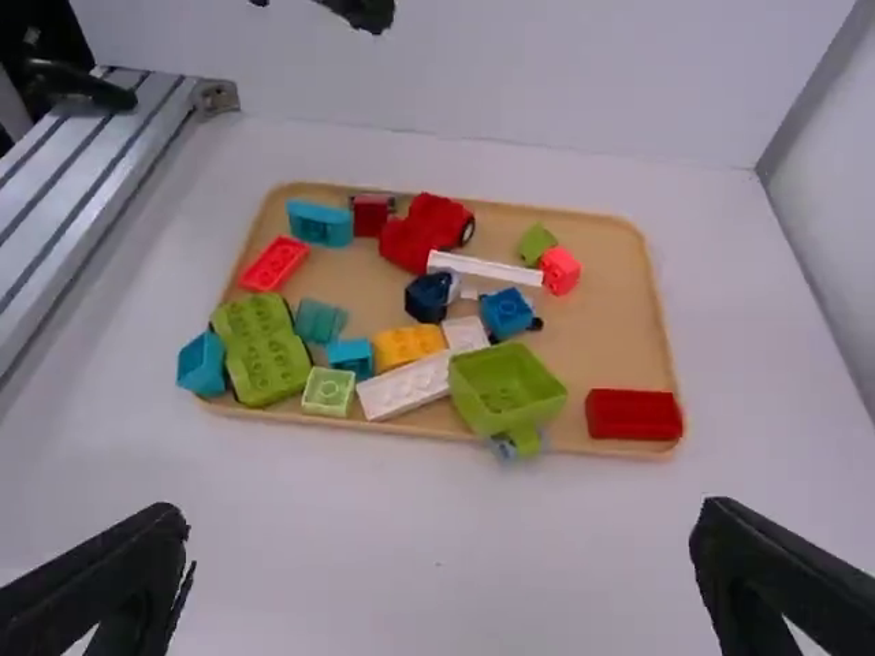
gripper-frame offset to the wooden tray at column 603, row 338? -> Right by 140 millimeters, then down by 133 millimeters, then forward by 346 millimeters
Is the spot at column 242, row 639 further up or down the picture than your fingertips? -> Down
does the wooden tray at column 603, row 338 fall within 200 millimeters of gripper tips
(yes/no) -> No
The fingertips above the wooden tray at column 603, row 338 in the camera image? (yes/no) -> No
